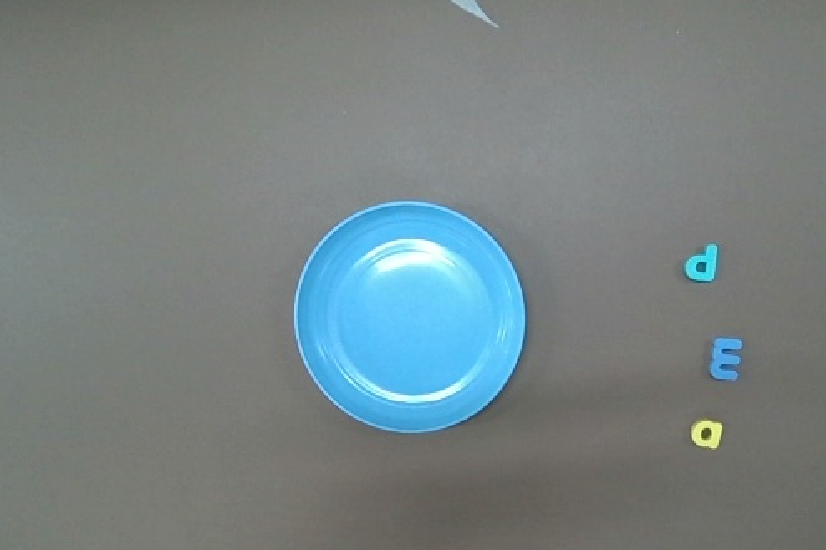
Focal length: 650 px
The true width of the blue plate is 19.8 centimeters.
